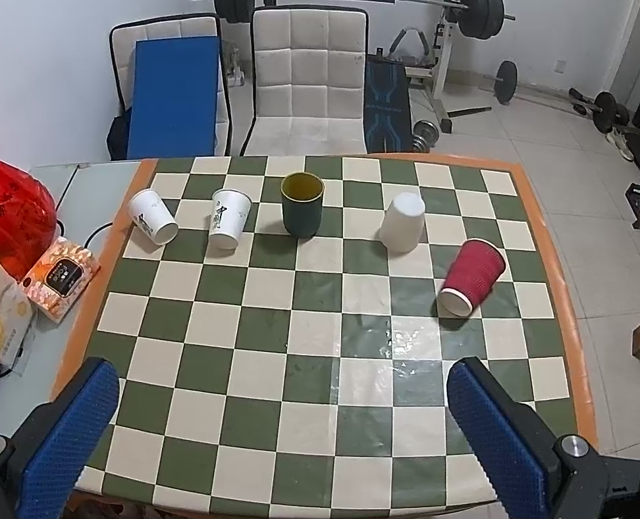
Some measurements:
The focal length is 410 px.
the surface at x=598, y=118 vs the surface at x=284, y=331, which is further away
The surface at x=598, y=118
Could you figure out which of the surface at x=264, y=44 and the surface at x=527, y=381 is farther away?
The surface at x=264, y=44
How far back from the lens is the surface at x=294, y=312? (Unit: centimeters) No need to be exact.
63 cm
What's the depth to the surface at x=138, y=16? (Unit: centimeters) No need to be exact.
129 cm
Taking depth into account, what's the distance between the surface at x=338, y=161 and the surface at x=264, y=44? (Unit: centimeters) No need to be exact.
67 cm
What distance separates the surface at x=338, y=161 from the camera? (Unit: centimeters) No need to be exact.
84 cm
